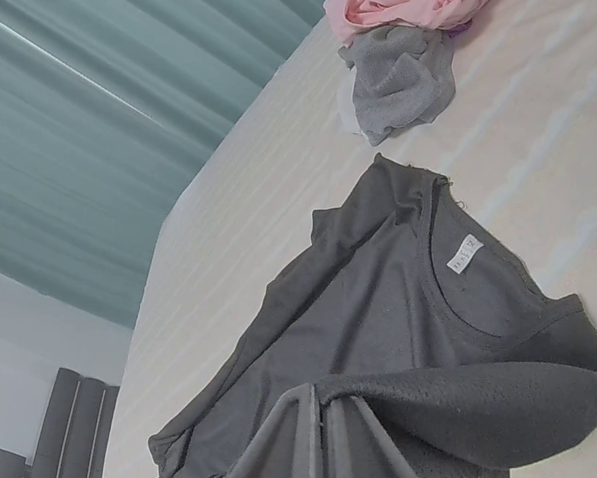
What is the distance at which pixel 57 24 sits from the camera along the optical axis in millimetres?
1151

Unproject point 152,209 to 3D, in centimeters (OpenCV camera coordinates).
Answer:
(-83.3, -15.9, 186.1)

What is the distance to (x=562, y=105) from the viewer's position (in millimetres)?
232

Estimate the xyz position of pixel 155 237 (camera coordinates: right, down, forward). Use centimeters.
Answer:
(-87.0, -0.3, 199.2)

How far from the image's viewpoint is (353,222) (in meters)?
0.360

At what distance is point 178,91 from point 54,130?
0.704m

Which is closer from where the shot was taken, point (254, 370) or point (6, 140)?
point (254, 370)

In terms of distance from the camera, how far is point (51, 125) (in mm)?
1457

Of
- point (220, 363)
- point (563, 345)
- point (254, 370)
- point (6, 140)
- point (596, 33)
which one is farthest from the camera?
point (6, 140)

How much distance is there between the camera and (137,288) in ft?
7.403

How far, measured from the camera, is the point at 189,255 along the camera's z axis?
91.9 centimetres

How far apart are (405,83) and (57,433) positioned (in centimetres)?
249.4

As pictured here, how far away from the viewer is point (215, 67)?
55.31 inches

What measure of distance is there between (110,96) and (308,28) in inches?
38.39

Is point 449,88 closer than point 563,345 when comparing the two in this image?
No

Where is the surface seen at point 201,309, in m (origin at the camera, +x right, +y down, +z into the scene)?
(-0.194, 0.142, 0.669)

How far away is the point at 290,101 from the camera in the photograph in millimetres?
848

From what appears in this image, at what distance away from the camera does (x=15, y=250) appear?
6.165 feet

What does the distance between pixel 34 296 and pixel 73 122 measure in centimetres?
139.6

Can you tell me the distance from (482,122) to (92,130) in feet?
5.814

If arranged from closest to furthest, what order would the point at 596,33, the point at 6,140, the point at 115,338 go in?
the point at 596,33
the point at 6,140
the point at 115,338

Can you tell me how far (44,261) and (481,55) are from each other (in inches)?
100.23

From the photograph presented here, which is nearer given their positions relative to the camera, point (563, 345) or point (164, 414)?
point (563, 345)
